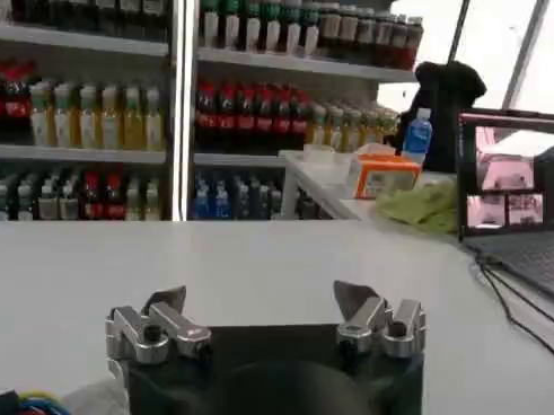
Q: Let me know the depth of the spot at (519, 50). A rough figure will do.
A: roughly 2.2 metres
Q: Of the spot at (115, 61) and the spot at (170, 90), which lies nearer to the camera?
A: the spot at (170, 90)
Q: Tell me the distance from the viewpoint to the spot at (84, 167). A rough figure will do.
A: roughly 1.4 metres
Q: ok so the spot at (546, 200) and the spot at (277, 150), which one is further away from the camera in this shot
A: the spot at (277, 150)
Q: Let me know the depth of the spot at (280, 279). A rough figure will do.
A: roughly 0.5 metres
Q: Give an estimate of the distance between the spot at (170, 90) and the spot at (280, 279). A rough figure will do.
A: roughly 0.9 metres
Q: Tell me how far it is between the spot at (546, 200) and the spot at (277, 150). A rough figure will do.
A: roughly 0.9 metres
